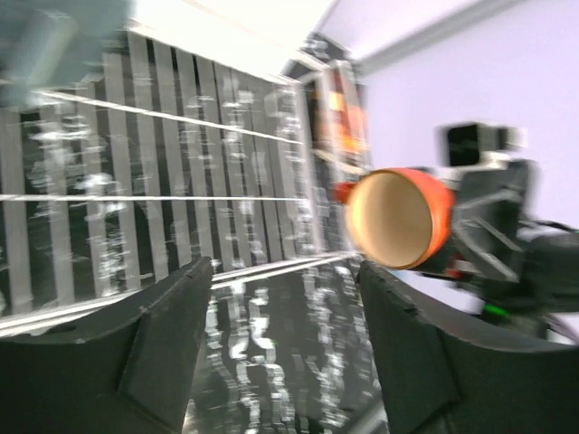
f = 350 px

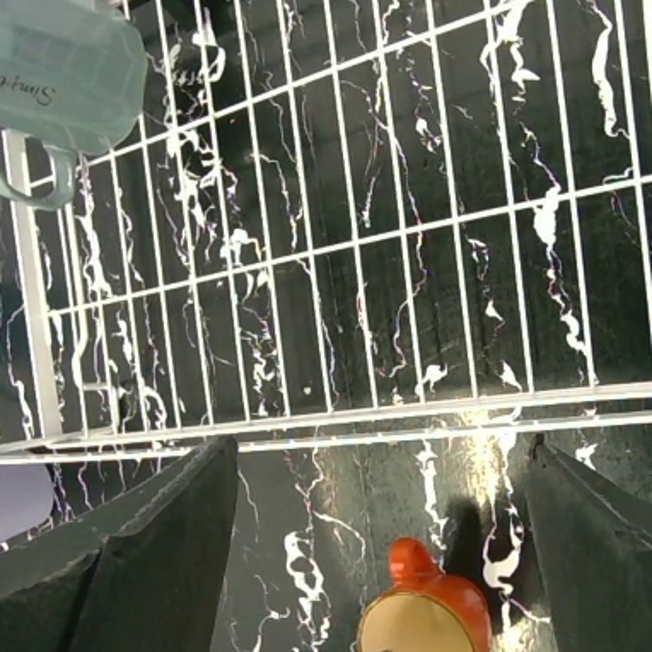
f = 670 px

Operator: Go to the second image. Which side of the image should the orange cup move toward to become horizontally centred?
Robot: Left.
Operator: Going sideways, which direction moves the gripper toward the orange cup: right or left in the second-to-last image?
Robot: Right.
